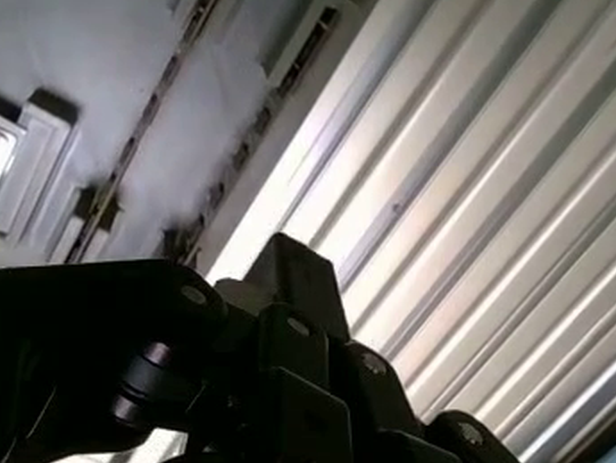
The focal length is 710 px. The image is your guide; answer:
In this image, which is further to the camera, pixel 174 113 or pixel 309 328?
pixel 174 113

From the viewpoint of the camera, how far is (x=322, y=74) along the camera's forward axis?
0.263 meters

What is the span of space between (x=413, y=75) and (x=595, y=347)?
0.525 ft

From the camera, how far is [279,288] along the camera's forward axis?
133mm

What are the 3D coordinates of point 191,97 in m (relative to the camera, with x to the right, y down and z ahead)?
(-0.042, -0.048, 0.258)

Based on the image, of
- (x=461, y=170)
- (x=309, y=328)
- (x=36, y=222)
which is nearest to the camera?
(x=309, y=328)

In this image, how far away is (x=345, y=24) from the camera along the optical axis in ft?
0.773

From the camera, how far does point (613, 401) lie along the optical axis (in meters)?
0.351

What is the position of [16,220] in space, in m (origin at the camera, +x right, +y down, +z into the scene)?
(-0.110, -0.004, 0.261)

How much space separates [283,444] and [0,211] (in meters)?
0.212

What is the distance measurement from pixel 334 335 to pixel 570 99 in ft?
0.654

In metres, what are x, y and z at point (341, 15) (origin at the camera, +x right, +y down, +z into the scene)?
(0.010, -0.068, 0.234)

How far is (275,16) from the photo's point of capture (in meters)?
0.251

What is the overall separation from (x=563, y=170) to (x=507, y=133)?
30 mm

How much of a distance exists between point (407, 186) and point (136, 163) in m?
0.108

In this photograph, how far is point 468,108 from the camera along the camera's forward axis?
281 millimetres

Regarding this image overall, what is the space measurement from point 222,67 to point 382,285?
0.116 meters

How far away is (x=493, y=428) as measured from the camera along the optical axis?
1.146 ft

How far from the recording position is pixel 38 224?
268mm

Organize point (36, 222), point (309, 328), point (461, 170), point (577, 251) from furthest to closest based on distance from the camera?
point (577, 251) → point (461, 170) → point (36, 222) → point (309, 328)

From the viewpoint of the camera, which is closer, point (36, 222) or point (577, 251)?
point (36, 222)

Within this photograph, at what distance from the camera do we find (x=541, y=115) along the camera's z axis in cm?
28.5

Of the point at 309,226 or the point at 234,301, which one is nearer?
the point at 234,301
